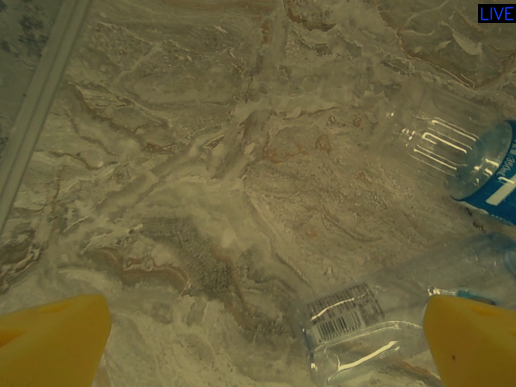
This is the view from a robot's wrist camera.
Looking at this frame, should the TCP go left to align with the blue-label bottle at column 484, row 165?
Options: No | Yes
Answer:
No
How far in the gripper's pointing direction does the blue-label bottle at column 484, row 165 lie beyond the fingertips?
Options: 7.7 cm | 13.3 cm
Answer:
13.3 cm
